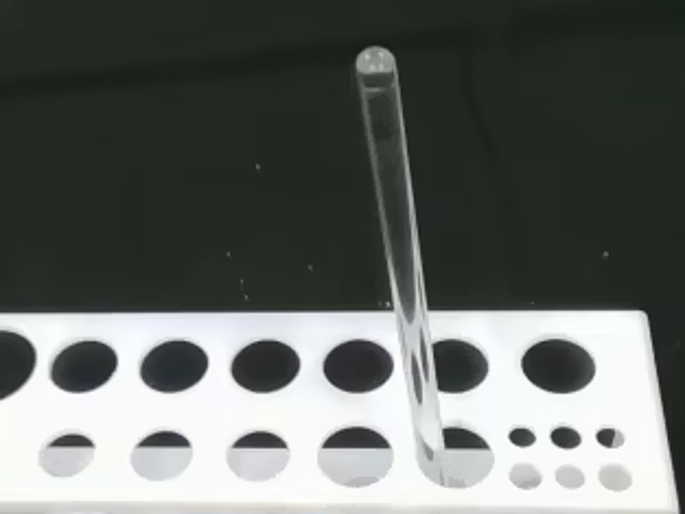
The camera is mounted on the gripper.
How far is the spot at x=517, y=287 from where the picture was taken? Tell me briefly. The spot at x=517, y=287 sits about 21.1 inches away.
I need to know: is the rack @ x=276, y=484 nearer the camera than the rod @ x=405, y=309 is? Answer yes or no. No.
How much distance separates the camera from the spot at x=430, y=57? Tell me briefly. Estimated at 24.8 inches.
Give the 3D distance separating the spot at x=335, y=55 and the spot at x=79, y=191. Tell me briefly. About 5.5 inches, straight-line.
Please estimate how far the rod @ x=405, y=309 lies from the rack @ x=276, y=484. Tell me briefly. Somewhere around 3.4 inches.
